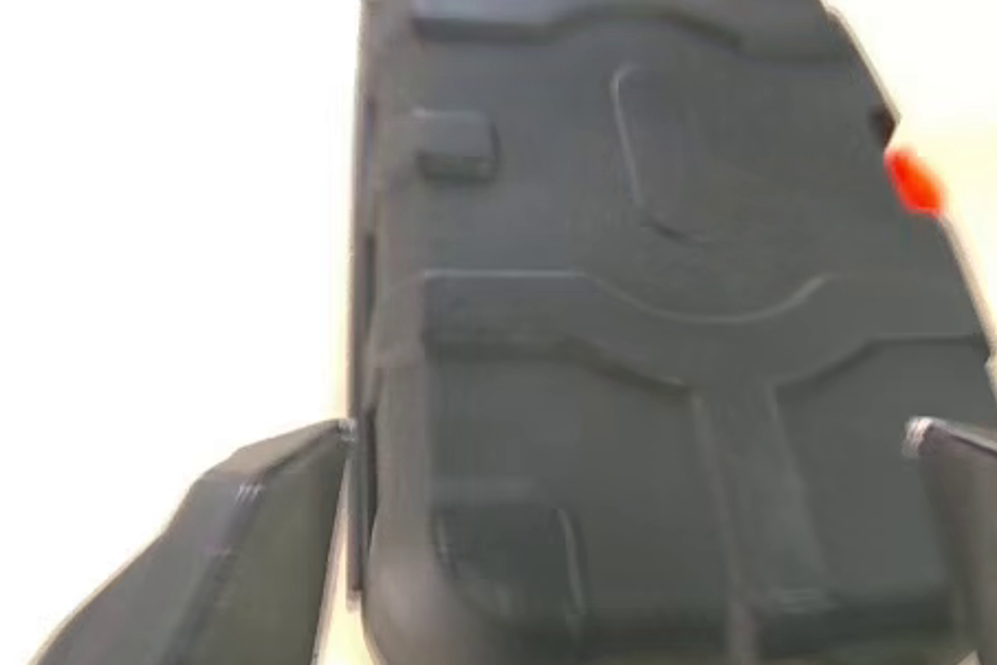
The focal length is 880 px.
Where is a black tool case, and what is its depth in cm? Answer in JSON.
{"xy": [661, 315], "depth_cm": 17.9}
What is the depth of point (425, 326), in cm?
16.8
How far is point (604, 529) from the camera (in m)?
0.15
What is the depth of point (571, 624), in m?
0.14
